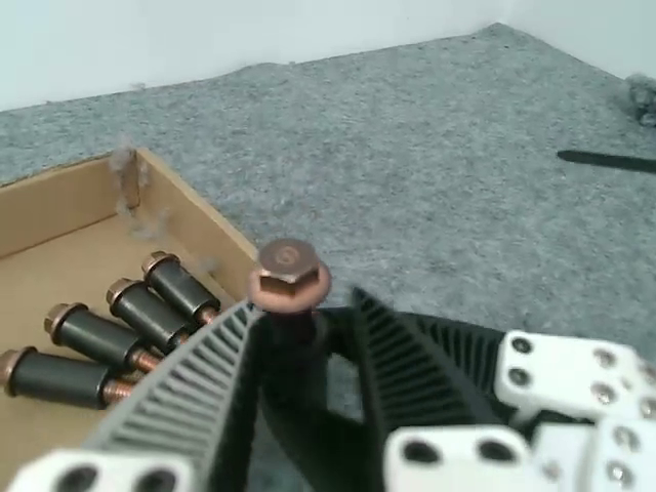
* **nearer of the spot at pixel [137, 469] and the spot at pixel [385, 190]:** The spot at pixel [137, 469].
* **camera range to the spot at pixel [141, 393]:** 3.5 inches.
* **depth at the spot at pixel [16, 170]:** 13.7 inches.
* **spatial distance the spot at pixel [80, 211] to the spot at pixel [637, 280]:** 14.6 inches.
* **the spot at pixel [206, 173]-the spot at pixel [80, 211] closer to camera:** The spot at pixel [80, 211].
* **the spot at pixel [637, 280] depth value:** 12.6 inches.
